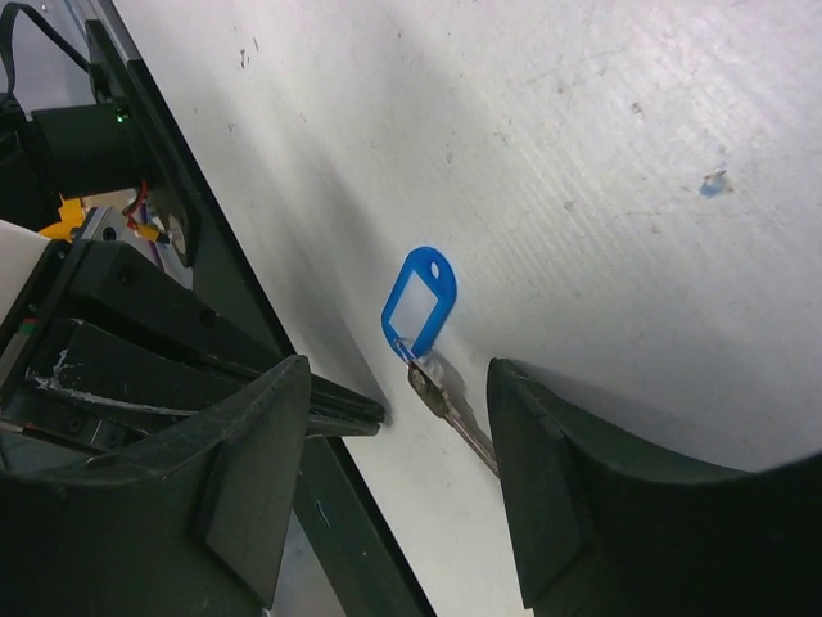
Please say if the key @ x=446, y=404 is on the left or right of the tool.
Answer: right
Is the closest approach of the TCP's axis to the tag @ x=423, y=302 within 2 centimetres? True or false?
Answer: true
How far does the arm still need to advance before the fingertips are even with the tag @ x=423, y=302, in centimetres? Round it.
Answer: 3 centimetres
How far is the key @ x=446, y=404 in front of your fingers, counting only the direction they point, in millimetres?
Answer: 5 millimetres
